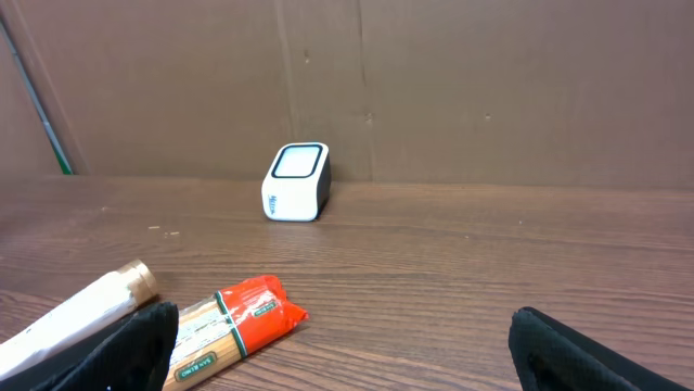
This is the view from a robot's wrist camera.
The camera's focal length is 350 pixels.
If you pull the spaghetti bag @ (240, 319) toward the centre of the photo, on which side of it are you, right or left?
right
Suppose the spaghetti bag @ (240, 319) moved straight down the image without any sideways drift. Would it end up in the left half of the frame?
yes
